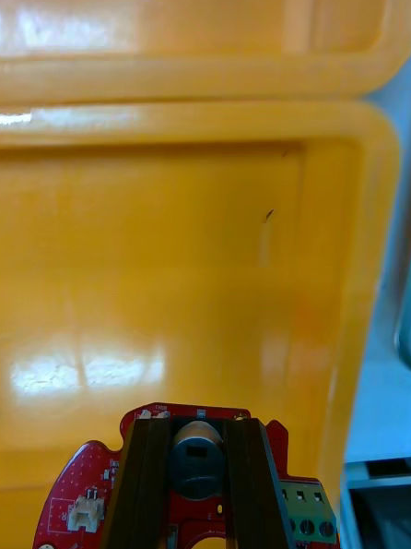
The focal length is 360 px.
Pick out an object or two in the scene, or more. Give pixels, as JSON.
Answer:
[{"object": "round red circuit board", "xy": [77, 489]}]

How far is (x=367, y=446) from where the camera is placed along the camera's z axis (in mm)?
309

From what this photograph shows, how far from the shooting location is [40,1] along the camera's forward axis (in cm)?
16.8

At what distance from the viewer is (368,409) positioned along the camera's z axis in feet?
0.958

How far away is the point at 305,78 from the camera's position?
135 mm

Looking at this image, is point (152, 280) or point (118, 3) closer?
point (118, 3)

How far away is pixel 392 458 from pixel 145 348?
0.775ft

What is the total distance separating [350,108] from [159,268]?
138 millimetres

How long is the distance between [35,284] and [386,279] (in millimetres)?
230

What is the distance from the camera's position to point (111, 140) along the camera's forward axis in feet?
0.460

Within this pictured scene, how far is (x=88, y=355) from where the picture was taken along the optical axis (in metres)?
0.250

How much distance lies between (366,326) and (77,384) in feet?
0.636

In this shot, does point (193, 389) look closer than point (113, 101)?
No

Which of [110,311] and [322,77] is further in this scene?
[110,311]

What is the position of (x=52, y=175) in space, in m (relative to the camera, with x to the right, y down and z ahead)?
(-0.087, -0.056, 0.201)

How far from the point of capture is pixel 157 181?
20.7 centimetres

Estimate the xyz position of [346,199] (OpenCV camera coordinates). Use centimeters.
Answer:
(6.5, -3.4, 16.6)

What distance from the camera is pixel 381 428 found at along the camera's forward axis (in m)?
0.302
